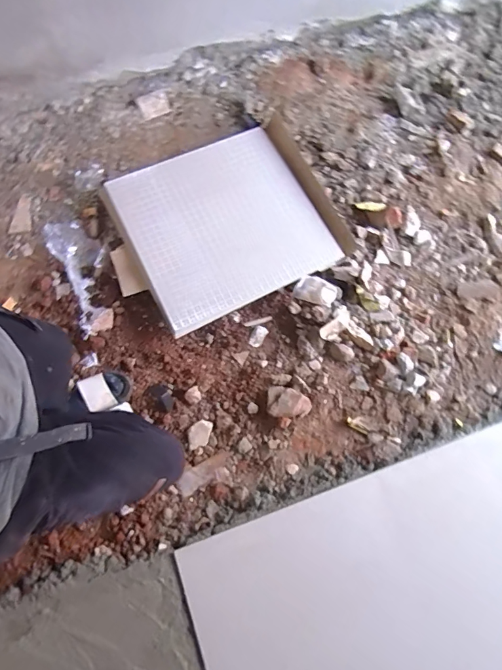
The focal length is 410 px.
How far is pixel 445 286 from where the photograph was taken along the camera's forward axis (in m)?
1.379

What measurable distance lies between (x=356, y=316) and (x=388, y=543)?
0.672m

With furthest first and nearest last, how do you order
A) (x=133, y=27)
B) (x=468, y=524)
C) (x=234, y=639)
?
(x=133, y=27)
(x=468, y=524)
(x=234, y=639)

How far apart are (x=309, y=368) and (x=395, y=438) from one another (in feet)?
1.077

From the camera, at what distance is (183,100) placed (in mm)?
1536

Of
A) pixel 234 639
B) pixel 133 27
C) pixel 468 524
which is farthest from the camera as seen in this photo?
pixel 133 27

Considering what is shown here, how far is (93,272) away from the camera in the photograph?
1.349m

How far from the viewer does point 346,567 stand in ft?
3.676

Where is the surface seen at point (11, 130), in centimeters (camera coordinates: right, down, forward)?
(-83.2, -71.1, 141.6)

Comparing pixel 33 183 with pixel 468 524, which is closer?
pixel 468 524

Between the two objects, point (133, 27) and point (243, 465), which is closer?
point (243, 465)

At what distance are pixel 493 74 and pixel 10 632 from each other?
2472 mm

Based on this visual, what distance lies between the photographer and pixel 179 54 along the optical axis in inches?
57.69

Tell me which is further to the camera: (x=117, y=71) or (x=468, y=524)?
(x=117, y=71)

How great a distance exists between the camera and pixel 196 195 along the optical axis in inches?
54.45

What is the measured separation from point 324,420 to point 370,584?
17.71 inches

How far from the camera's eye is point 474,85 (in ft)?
5.371

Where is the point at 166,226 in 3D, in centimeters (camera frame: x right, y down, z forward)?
(-27.8, -35.6, 133.7)

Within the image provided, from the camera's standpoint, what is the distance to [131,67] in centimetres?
137.9

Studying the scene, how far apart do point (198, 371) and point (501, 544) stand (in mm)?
992

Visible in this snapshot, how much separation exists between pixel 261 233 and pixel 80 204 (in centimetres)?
63.2

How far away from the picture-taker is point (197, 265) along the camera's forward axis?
4.260 feet

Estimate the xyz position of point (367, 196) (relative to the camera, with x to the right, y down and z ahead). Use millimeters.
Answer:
(415, -492, 1448)
